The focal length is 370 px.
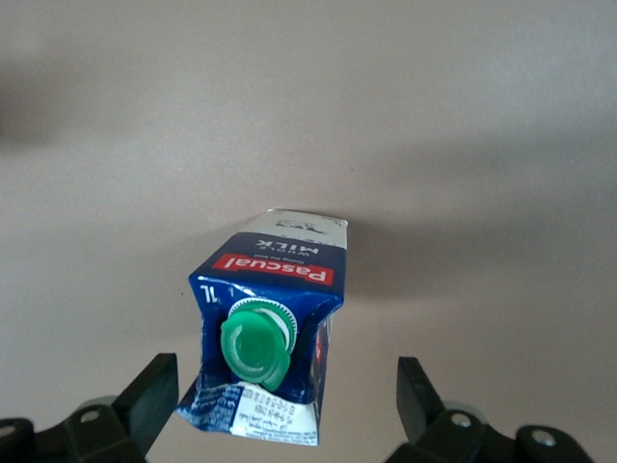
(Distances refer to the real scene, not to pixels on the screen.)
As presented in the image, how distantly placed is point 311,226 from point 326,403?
0.204 metres

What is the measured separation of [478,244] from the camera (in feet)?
1.098

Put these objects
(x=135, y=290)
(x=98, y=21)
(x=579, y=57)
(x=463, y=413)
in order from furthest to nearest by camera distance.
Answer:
1. (x=135, y=290)
2. (x=98, y=21)
3. (x=579, y=57)
4. (x=463, y=413)

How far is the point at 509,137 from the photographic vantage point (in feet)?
1.027

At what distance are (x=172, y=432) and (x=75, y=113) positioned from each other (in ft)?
1.115

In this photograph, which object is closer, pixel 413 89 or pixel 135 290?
pixel 413 89

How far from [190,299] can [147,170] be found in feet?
0.427

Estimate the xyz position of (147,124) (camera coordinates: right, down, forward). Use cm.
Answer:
(-14.9, -10.0, 33.6)

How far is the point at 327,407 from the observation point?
0.383 m

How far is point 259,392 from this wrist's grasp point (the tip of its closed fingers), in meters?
0.015

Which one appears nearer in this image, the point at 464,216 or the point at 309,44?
the point at 309,44

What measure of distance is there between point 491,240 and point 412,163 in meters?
0.100

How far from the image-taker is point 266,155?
1.093ft

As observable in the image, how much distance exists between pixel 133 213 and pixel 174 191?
0.047 m

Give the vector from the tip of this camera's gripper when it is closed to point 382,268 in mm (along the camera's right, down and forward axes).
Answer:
(76, -32, 183)

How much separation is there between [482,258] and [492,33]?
0.614 feet

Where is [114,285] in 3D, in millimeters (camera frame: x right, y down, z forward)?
(-198, 50, 373)

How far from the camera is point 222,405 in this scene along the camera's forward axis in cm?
15.8

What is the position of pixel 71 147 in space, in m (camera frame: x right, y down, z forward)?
(-0.224, -0.083, 0.346)

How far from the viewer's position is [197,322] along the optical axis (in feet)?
1.227

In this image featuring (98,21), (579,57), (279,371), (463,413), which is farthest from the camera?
(98,21)

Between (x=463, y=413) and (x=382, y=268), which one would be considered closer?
(x=463, y=413)

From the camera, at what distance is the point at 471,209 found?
1.078 ft

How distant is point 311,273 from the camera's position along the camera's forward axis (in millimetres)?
178

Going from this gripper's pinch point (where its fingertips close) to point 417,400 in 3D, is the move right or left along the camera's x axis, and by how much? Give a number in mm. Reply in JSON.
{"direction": "right", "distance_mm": 45}

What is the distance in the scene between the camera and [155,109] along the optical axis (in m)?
0.332

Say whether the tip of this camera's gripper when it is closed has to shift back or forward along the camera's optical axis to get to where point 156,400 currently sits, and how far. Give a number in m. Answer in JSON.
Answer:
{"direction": "back", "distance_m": 0.034}
